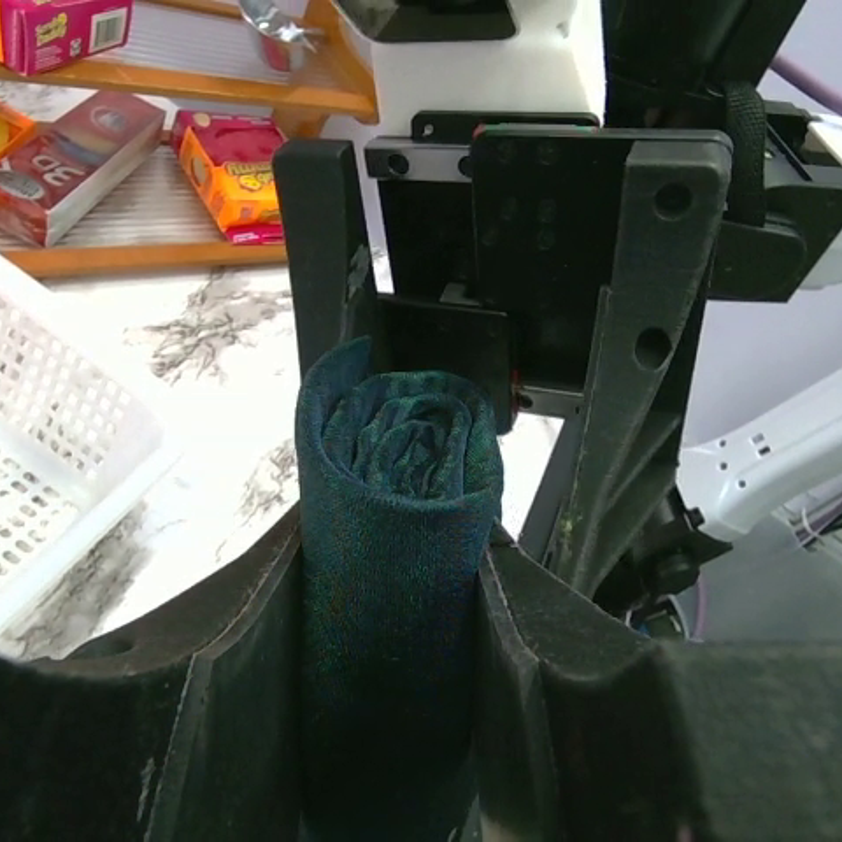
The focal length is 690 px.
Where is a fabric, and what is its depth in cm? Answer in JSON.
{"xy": [399, 448], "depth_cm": 13.2}
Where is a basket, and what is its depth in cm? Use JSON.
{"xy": [7, 442], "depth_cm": 44.9}
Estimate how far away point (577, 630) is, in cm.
8.3
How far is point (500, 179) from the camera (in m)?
0.170
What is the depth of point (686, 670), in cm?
3.3
